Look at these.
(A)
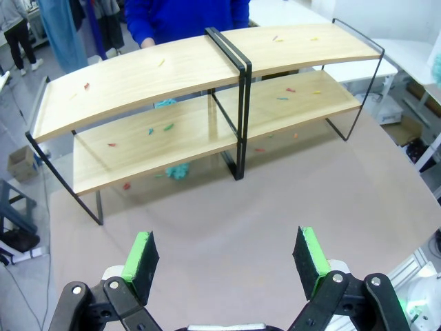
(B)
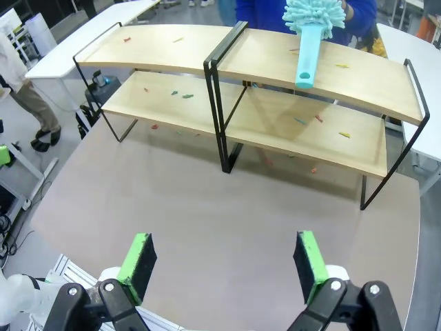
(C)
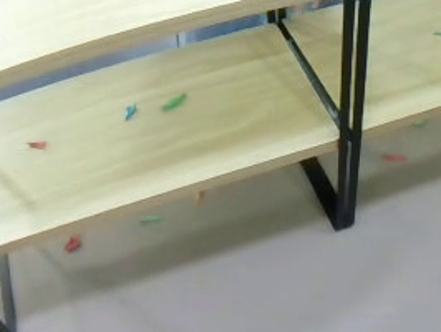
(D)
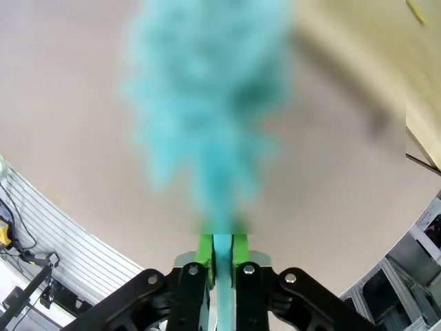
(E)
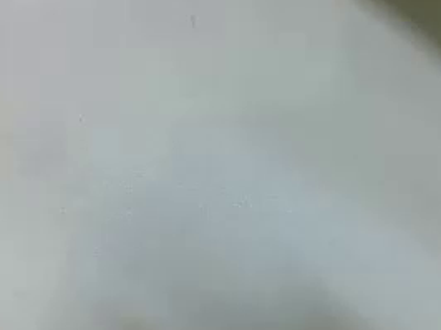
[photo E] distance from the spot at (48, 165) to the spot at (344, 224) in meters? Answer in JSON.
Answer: {"answer_m": 0.13}
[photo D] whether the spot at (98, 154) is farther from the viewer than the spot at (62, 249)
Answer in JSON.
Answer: {"answer": false}
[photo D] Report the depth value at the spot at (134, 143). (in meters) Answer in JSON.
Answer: {"answer_m": 0.37}
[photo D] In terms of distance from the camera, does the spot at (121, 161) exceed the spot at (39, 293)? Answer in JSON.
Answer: {"answer": false}
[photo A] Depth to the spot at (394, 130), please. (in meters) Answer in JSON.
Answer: {"answer_m": 2.00}
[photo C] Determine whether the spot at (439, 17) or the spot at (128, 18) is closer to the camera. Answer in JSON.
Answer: {"answer": "spot at (128, 18)"}
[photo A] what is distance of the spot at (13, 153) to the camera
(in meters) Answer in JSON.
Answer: {"answer_m": 1.64}
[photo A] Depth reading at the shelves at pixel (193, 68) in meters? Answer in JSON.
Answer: {"answer_m": 0.44}
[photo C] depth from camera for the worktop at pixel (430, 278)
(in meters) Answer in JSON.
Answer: {"answer_m": 0.64}
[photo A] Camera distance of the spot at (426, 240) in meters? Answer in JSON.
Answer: {"answer_m": 0.57}
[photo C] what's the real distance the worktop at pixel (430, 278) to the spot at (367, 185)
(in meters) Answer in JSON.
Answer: {"answer_m": 0.15}
